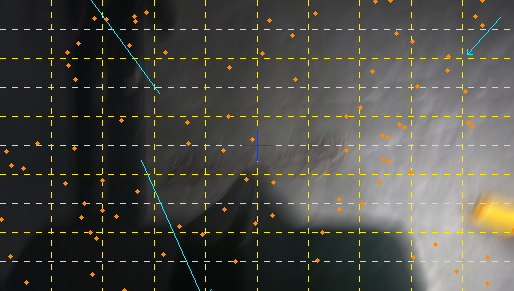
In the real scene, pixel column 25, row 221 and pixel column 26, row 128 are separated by 0.165 m, point to point.
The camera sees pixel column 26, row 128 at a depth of 0.464 m.
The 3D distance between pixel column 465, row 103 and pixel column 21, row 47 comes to 0.799 m.
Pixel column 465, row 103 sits 0.462 m from the camera.
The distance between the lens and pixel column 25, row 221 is 0.462 m.
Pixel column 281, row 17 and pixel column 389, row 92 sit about 0.232 m from each other.
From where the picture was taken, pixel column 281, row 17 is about 0.467 m away.
